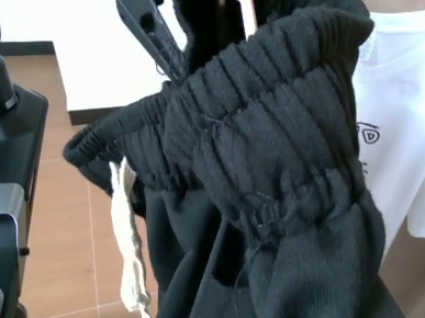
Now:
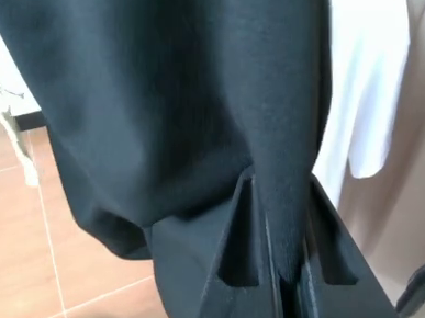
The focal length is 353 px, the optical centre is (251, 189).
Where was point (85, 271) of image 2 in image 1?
[121, 270]
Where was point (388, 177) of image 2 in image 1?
out of view
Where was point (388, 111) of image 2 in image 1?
out of view
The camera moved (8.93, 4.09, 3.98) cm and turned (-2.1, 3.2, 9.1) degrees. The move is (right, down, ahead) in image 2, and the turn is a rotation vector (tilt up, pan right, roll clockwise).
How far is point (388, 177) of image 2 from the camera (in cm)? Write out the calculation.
Match in image 1: out of view, so can't triangulate
Depth: about 75.8 cm
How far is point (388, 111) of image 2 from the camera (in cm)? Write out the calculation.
Match in image 1: out of view, so can't triangulate
Depth: about 59.6 cm
